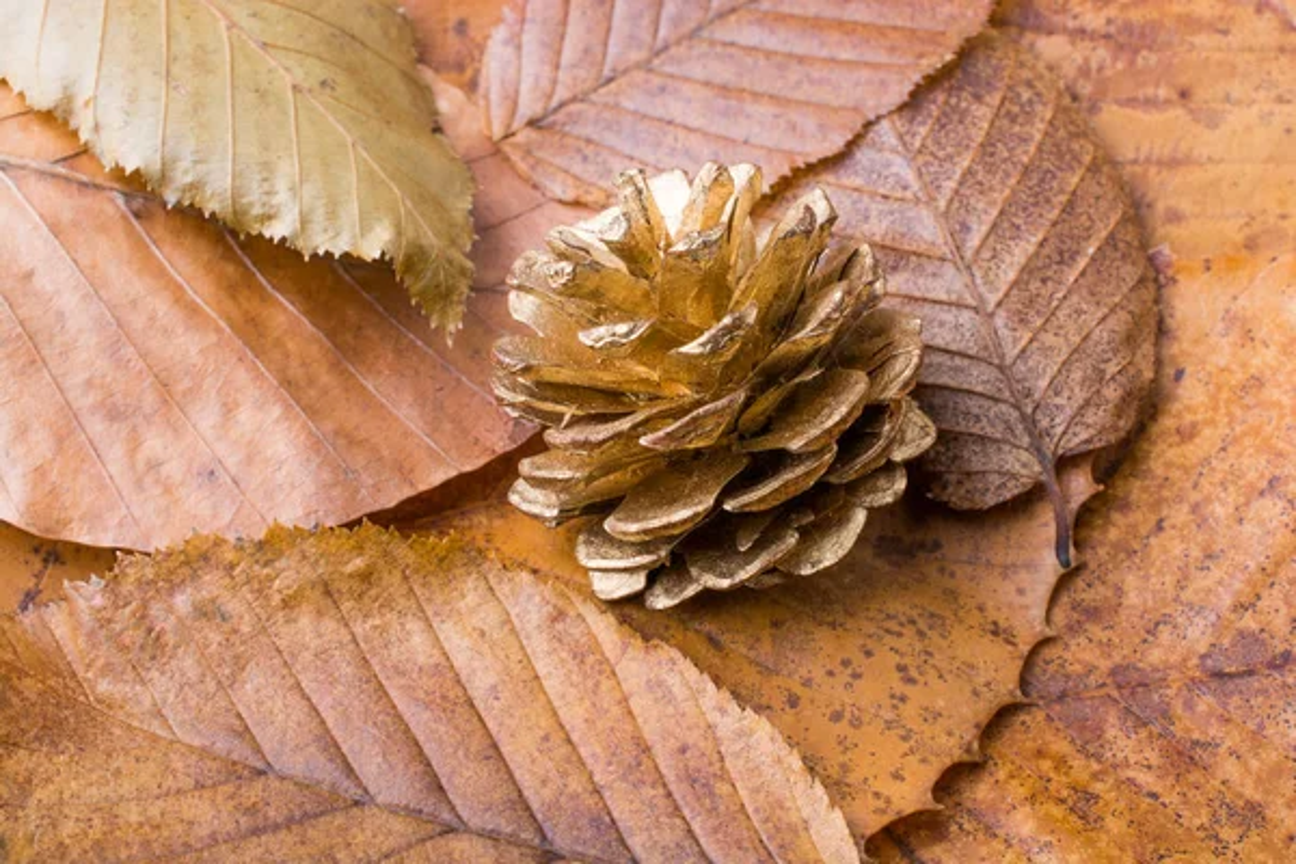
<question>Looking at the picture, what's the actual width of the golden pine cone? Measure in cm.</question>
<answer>4.0</answer>
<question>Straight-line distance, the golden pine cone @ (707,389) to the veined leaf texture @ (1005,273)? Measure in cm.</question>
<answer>3.7</answer>
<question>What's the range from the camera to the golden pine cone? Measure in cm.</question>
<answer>19.1</answer>
